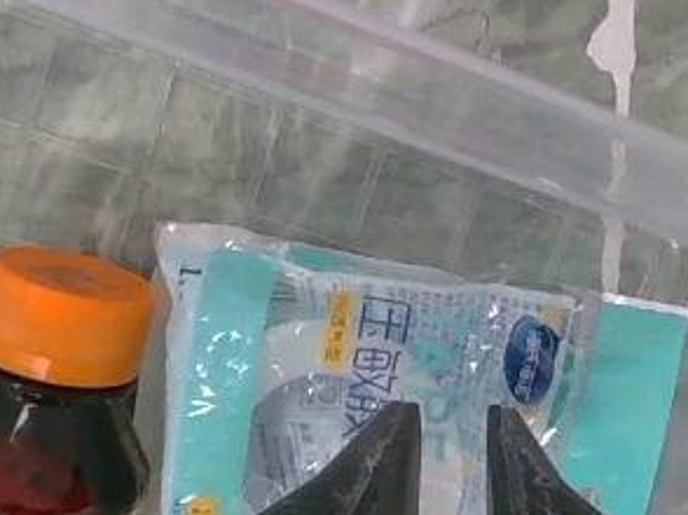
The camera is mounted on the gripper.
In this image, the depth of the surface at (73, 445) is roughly 6.7 inches.
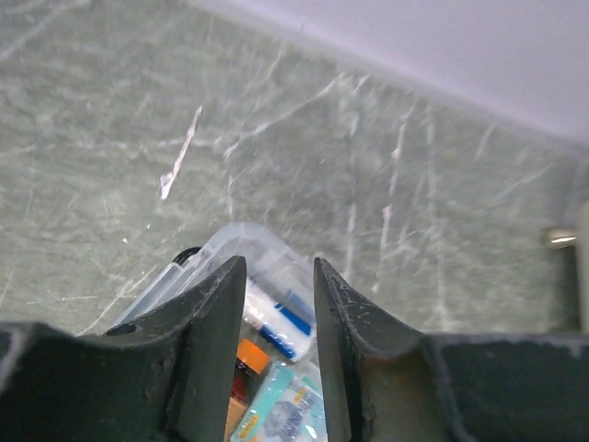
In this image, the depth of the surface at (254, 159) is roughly 14.5 inches.
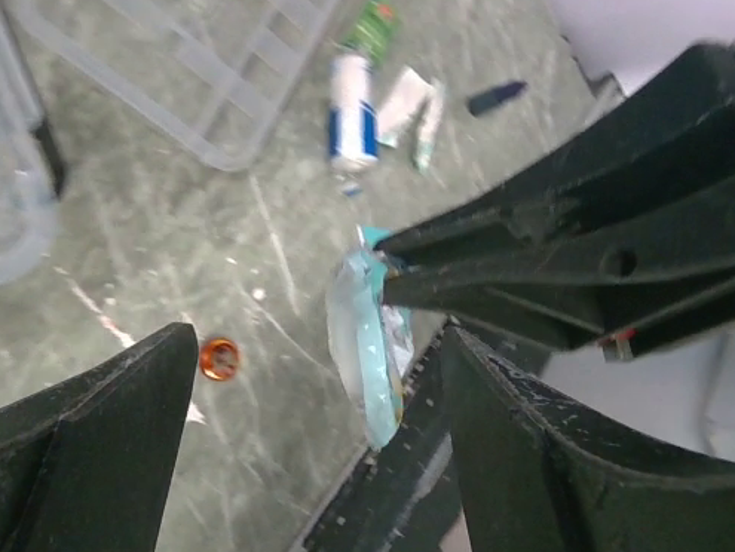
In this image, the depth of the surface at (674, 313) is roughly 7.7 inches.
